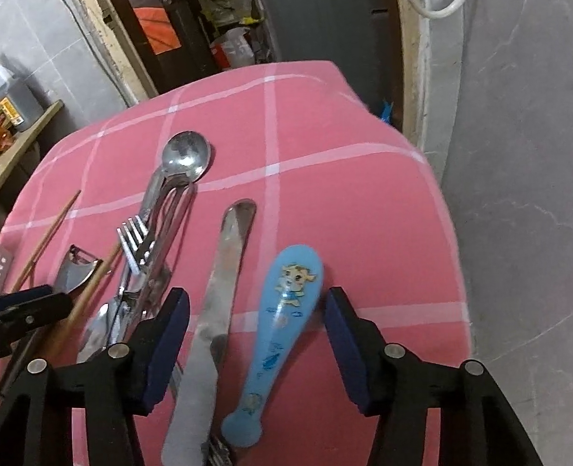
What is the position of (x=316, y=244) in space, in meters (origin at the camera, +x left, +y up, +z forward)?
(-0.015, -0.006, 0.144)

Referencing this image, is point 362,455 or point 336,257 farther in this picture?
point 336,257

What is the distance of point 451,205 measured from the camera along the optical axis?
0.851 metres

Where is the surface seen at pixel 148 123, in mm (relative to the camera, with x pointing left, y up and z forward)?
(137, 111, 257)

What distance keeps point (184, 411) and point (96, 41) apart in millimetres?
759

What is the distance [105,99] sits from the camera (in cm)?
60.3

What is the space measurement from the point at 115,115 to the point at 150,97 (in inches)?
17.12

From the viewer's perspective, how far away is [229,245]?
155 mm

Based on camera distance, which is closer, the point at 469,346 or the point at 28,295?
the point at 469,346

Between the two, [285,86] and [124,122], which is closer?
[285,86]

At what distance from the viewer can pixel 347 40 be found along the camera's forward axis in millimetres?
857

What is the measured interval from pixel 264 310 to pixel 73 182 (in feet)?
0.907

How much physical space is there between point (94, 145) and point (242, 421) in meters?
0.318

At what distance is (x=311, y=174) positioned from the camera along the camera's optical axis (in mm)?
175

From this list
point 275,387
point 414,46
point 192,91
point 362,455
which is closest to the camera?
point 362,455

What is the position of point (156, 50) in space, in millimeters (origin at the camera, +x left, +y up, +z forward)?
(621, 909, 1141)

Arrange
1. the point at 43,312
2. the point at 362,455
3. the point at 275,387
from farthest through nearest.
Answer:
the point at 43,312, the point at 275,387, the point at 362,455

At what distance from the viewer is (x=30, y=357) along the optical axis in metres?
0.135

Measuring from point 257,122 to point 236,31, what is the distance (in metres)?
1.485

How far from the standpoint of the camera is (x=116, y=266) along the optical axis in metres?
0.181

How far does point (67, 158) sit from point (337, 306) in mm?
358

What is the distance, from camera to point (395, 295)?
11.9 centimetres

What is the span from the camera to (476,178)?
64.9 centimetres
